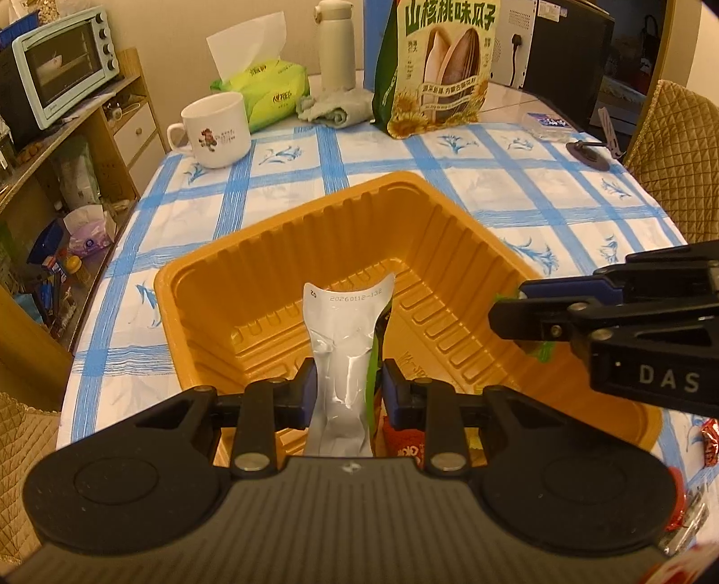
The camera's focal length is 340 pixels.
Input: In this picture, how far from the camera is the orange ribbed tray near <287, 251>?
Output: Around 235 mm.
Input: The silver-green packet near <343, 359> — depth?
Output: Around 146 mm.
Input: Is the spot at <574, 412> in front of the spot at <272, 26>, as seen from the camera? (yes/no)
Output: Yes.
